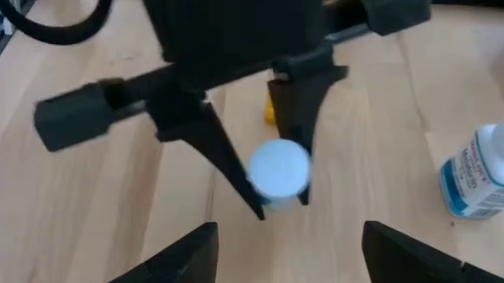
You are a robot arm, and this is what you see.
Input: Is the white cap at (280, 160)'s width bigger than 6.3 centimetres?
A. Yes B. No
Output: B.
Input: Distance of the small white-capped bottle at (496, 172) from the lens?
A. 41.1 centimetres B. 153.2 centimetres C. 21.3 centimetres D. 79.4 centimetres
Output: C.
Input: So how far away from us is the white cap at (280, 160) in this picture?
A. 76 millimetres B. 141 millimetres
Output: B.
